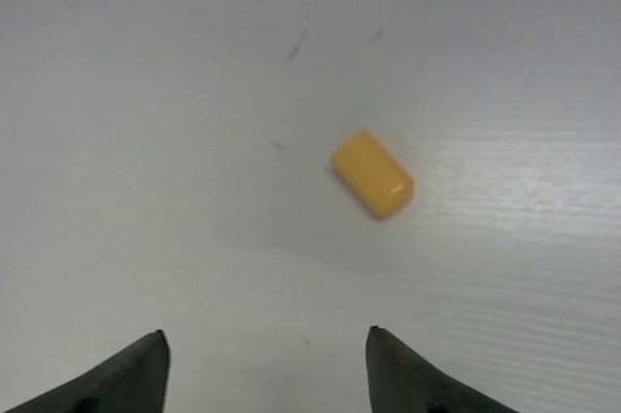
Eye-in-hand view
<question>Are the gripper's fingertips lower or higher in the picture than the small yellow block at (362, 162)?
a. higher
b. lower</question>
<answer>b.</answer>
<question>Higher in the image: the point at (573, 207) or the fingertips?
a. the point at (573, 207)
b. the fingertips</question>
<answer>a.</answer>
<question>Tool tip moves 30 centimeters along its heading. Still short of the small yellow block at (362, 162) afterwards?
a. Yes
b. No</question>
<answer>b.</answer>
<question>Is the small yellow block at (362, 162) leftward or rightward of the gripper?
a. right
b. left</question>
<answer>a.</answer>
